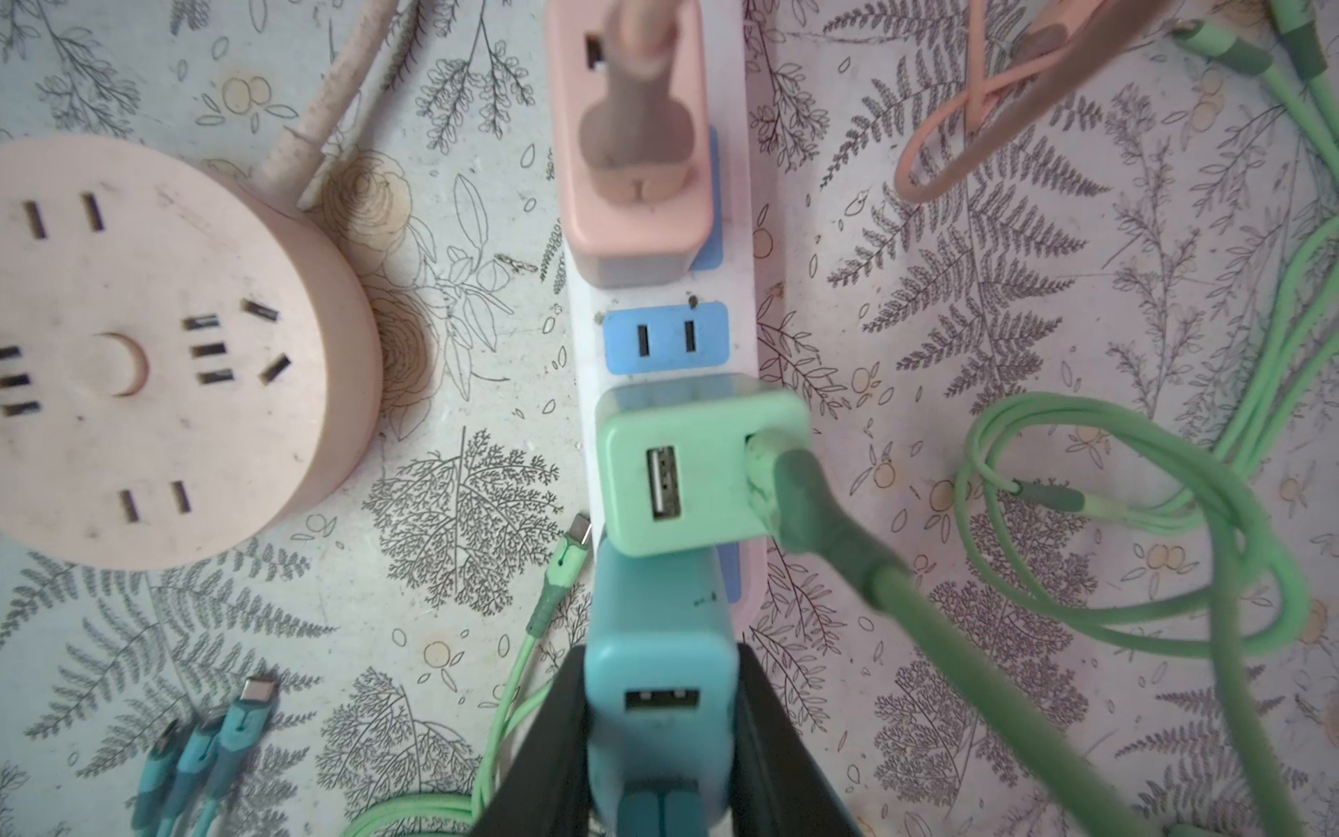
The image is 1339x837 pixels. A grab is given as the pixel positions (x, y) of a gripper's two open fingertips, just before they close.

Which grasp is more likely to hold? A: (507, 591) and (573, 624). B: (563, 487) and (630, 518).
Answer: A

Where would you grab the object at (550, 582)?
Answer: [[501, 584], [587, 623]]

